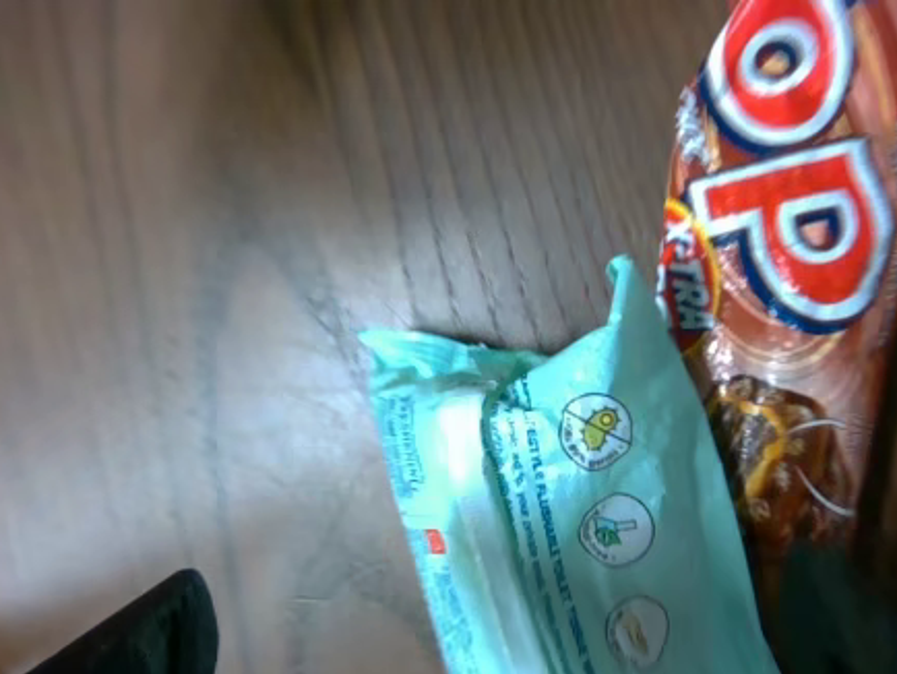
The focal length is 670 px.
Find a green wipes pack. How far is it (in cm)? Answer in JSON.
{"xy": [561, 495], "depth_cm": 11.4}
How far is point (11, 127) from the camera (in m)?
0.22
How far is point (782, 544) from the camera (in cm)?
12.1
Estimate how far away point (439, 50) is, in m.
0.16
